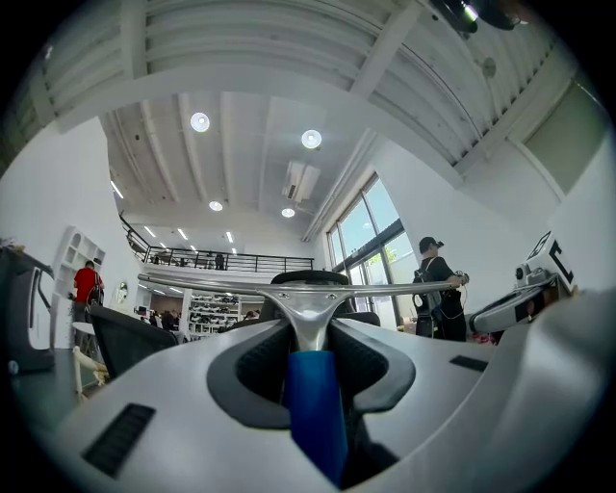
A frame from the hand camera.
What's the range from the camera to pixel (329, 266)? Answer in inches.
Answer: It's about 224.0 inches away.
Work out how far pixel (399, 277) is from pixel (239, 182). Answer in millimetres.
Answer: About 5892 millimetres apart.
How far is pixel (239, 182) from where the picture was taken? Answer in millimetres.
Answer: The depth is 4857 millimetres.
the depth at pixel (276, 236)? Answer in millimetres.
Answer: Pixel (276, 236) sits about 6378 millimetres away.
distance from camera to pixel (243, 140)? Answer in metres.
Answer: Around 3.615 metres.
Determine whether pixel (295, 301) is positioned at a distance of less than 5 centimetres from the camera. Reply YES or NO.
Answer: NO
